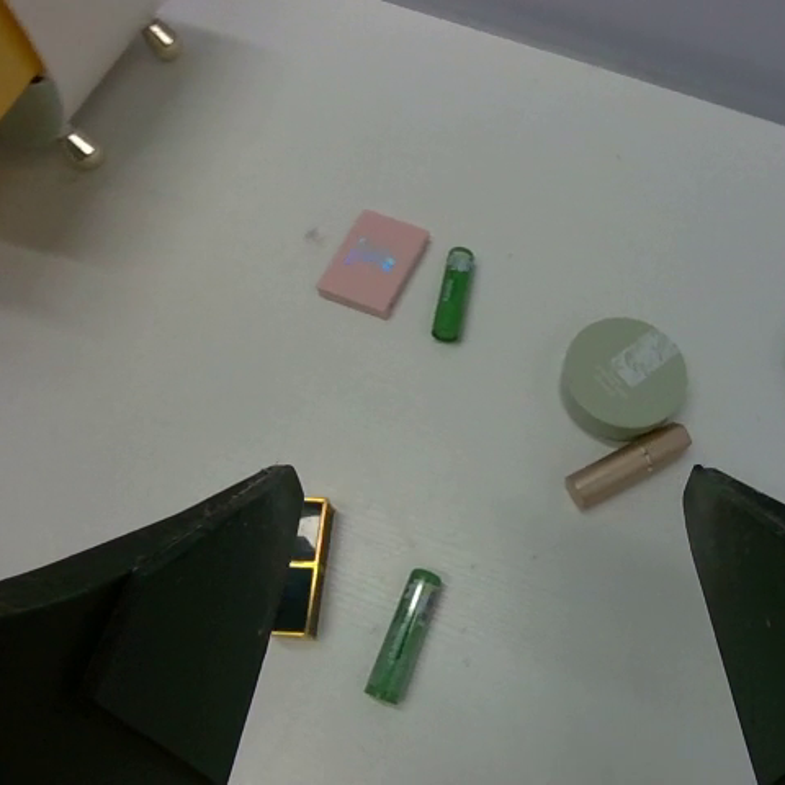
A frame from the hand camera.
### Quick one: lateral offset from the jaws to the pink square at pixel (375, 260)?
Estimate: 8.0 cm to the left.

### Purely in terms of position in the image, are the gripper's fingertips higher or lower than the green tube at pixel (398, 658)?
The gripper's fingertips are higher in the image.

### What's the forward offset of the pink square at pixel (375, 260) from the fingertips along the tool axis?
27.6 cm ahead.

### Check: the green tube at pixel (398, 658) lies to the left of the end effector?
yes

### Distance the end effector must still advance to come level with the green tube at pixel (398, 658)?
About 3.0 cm.

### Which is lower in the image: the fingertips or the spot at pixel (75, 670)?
The spot at pixel (75, 670) is lower in the image.

